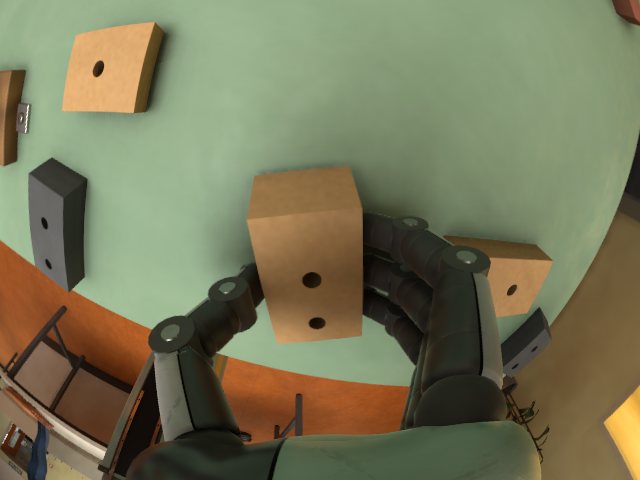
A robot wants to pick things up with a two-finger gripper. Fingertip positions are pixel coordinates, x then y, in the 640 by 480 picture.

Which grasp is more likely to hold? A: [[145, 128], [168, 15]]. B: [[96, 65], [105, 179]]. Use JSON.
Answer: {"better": "A", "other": "finger_hits_object"}

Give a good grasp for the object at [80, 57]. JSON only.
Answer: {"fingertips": [[106, 129], [130, 15]]}

